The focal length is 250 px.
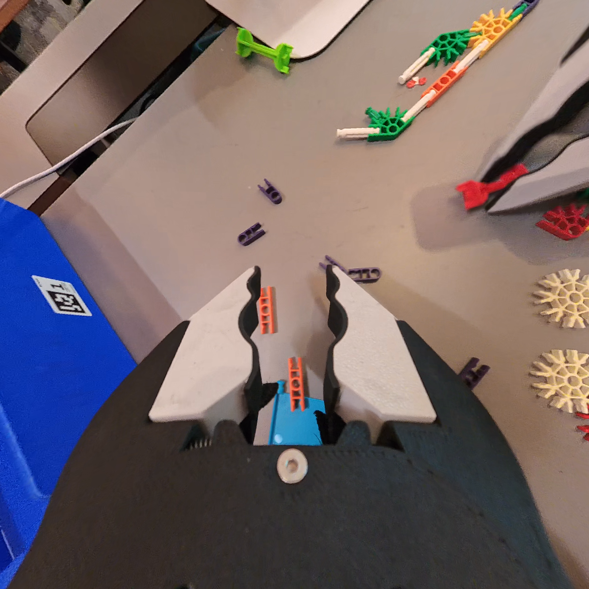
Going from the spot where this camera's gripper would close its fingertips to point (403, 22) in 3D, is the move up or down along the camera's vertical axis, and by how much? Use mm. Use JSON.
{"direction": "up", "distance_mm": 218}

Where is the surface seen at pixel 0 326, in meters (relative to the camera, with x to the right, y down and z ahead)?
(-0.166, 0.018, 0.140)

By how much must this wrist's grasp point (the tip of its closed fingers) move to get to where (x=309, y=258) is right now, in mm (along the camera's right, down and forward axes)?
(12, -14, 49)

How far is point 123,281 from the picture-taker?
0.231 meters

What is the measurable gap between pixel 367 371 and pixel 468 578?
0.041m

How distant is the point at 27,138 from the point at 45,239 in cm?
14.5

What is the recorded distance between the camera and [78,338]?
0.182 m

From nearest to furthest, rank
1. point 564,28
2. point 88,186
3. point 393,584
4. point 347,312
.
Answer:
1. point 393,584
2. point 347,312
3. point 564,28
4. point 88,186

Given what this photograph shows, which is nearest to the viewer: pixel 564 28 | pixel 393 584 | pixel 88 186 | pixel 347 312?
pixel 393 584

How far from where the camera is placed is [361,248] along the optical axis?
0.194 meters

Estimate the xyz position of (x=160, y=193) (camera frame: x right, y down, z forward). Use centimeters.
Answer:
(-12.8, -9.6, 23.7)

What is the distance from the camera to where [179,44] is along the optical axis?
257 mm

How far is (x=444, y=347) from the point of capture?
0.174 meters

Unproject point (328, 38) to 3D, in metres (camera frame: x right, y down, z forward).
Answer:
(0.030, -0.228, 0.220)

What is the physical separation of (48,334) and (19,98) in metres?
0.331

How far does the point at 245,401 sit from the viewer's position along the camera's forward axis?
7.1 centimetres

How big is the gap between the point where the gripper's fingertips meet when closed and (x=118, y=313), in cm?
18.2

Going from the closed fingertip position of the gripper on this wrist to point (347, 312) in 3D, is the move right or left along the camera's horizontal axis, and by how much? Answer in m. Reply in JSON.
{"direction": "right", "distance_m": 0.020}

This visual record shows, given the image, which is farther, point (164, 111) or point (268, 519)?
point (164, 111)

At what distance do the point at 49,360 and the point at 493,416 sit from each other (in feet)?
0.924

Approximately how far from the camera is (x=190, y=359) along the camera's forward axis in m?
0.077

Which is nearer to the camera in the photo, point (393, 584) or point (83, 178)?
point (393, 584)

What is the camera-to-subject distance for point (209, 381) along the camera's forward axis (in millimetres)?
70

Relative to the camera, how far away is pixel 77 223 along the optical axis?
250mm

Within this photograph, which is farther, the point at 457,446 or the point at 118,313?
the point at 118,313

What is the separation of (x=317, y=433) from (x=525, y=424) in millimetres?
134

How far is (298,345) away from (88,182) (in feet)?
0.894
